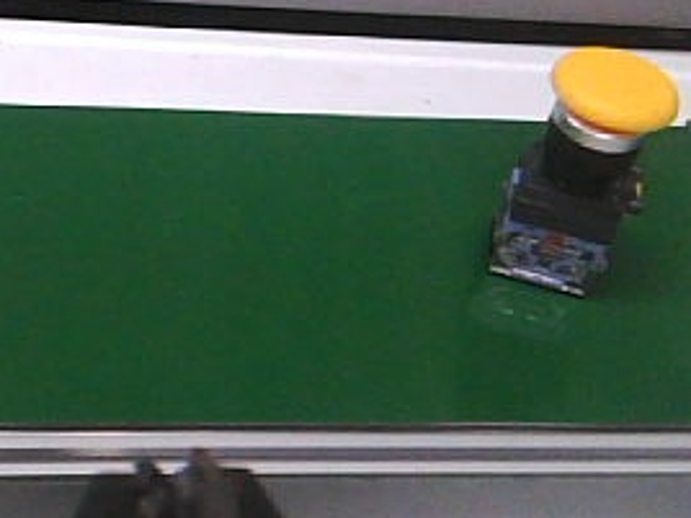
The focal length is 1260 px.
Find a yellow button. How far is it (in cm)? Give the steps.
Location: (612, 88)
Edges: (558, 91), (676, 91)
Size in the image = 676 - 558 = 118 px
True size: about 3.7 cm
Depth = focal length * true size / size in the image = 1260 * 3.7 / 118 = 39.5 cm
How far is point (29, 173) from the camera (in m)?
0.432
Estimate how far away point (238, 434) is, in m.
0.363
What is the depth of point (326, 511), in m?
0.431
